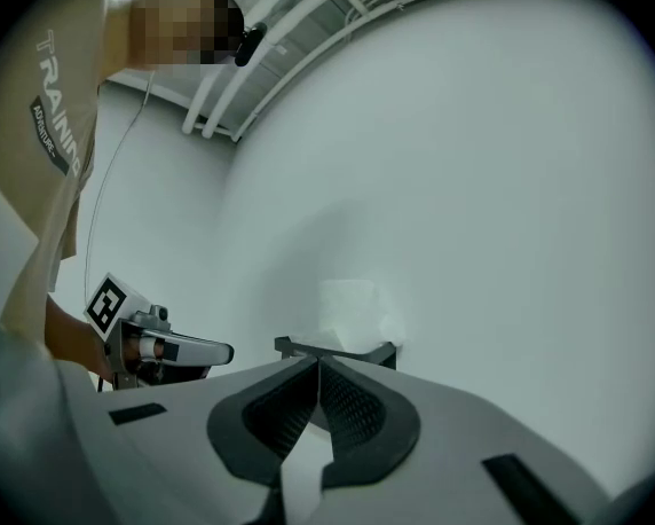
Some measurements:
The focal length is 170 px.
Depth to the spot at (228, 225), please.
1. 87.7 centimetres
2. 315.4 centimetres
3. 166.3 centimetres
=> 1. 87.7 centimetres
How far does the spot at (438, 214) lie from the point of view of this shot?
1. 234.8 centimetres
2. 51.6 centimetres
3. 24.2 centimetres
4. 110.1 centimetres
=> 3. 24.2 centimetres
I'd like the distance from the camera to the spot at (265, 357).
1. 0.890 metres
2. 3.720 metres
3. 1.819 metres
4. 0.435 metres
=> 4. 0.435 metres
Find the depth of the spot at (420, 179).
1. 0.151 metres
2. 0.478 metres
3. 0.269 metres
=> 3. 0.269 metres
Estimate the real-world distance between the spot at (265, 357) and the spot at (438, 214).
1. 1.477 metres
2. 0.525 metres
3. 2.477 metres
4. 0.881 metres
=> 2. 0.525 metres
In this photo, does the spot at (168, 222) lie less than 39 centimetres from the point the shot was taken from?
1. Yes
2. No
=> 2. No
